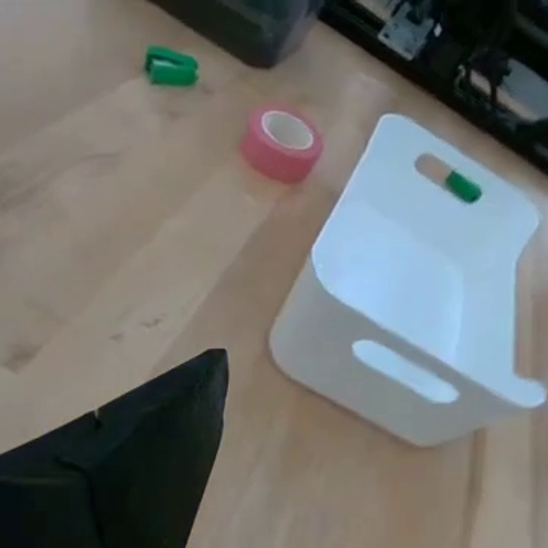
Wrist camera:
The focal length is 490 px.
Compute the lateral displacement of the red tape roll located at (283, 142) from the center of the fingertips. left 5.8 centimetres
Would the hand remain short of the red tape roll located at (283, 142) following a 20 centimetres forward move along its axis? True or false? true
